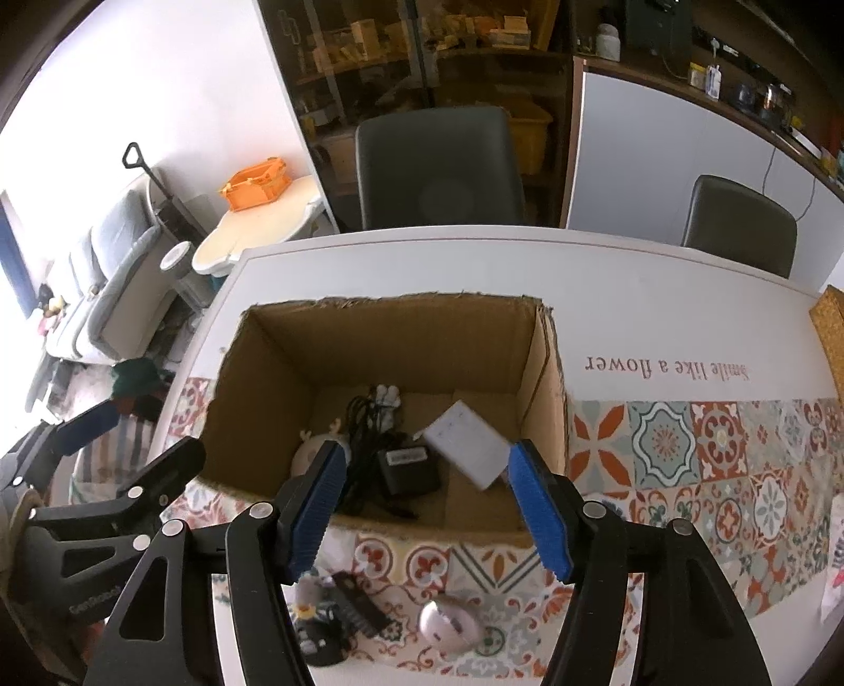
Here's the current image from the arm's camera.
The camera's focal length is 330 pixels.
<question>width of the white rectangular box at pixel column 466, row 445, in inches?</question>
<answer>1.9</answer>
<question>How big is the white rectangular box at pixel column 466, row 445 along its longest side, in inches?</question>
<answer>3.0</answer>
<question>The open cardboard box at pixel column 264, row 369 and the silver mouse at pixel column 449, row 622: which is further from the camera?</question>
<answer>open cardboard box</answer>
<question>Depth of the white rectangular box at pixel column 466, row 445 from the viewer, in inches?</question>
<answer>11.1</answer>
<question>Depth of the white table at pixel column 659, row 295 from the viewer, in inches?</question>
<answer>14.8</answer>
